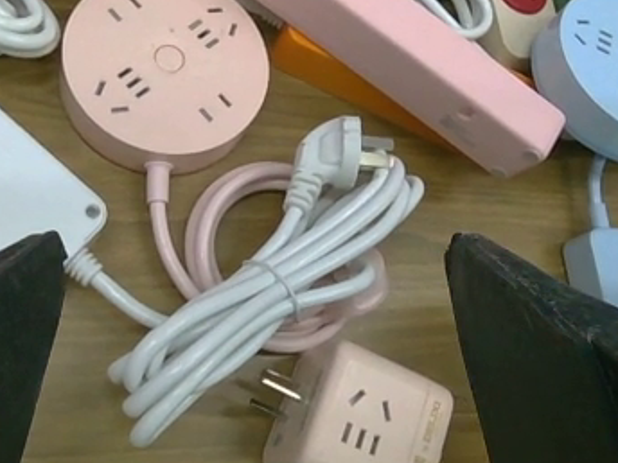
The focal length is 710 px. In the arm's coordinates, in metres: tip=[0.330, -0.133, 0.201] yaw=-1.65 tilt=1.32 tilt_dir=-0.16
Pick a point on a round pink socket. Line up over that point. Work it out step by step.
Round pink socket: pixel (169, 70)
Going straight down, the gripper lands at: (169, 339)
Error right in the picture ~ -0.002 m
Error up in the picture ~ 0.133 m
Picture right, in the arm's axes = (cos(yaw), sin(yaw)) = (cos(-1.65), sin(-1.65)) = (-0.079, -0.997)
Picture up, in the arm's axes = (-sin(yaw), cos(yaw)) = (0.997, -0.079)
Move = error right * picture right + error up * picture up = -0.002 * (-0.079, -0.997) + 0.133 * (0.997, -0.079) = (0.133, -0.009) m
Target = tip + move = (0.330, -0.133) + (0.133, -0.009) = (0.463, -0.142) m
Distance to move = sqrt(0.133**2 + (-0.009)**2) = 0.133 m
Lined up to begin with (within 0.02 m)? 0.133 >= 0.02, so no
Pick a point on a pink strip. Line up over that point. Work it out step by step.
Pink strip: pixel (369, 26)
Going straight down, the gripper lands at: (169, 339)
Error right in the picture ~ 0.084 m
Error up in the picture ~ 0.148 m
Picture right, in the arm's axes = (cos(yaw), sin(yaw)) = (cos(-1.65), sin(-1.65)) = (-0.079, -0.997)
Picture up, in the arm's axes = (-sin(yaw), cos(yaw)) = (0.997, -0.079)
Move = error right * picture right + error up * picture up = 0.084 * (-0.079, -0.997) + 0.148 * (0.997, -0.079) = (0.141, -0.095) m
Target = tip + move = (0.330, -0.133) + (0.141, -0.095) = (0.471, -0.228) m
Distance to move = sqrt(0.141**2 + (-0.095)**2) = 0.170 m
Lined up to begin with (within 0.02 m)? 0.170 >= 0.02, so no
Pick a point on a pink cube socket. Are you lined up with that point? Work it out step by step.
Pink cube socket: pixel (360, 429)
Going straight down, the gripper lands at: (169, 339)
Error right in the picture ~ 0.080 m
Error up in the picture ~ -0.028 m
Picture right, in the arm's axes = (cos(yaw), sin(yaw)) = (cos(-1.65), sin(-1.65)) = (-0.079, -0.997)
Picture up, in the arm's axes = (-sin(yaw), cos(yaw)) = (0.997, -0.079)
Move = error right * picture right + error up * picture up = 0.080 * (-0.079, -0.997) + (-0.028) * (0.997, -0.079) = (-0.034, -0.078) m
Target = tip + move = (0.330, -0.133) + (-0.034, -0.078) = (0.296, -0.211) m
Distance to move = sqrt((-0.034)**2 + (-0.078)**2) = 0.085 m
Lined up (within 0.02 m)? 0.085 >= 0.02, so no
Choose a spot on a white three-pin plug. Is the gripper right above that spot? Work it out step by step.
White three-pin plug: pixel (345, 153)
Going straight down, the gripper lands at: (169, 339)
Error right in the picture ~ 0.076 m
Error up in the picture ~ 0.089 m
Picture right, in the arm's axes = (cos(yaw), sin(yaw)) = (cos(-1.65), sin(-1.65)) = (-0.079, -0.997)
Picture up, in the arm's axes = (-sin(yaw), cos(yaw)) = (0.997, -0.079)
Move = error right * picture right + error up * picture up = 0.076 * (-0.079, -0.997) + 0.089 * (0.997, -0.079) = (0.083, -0.083) m
Target = tip + move = (0.330, -0.133) + (0.083, -0.083) = (0.413, -0.216) m
Distance to move = sqrt(0.083**2 + (-0.083)**2) = 0.117 m
Lined up (within 0.02 m)? 0.117 >= 0.02, so no
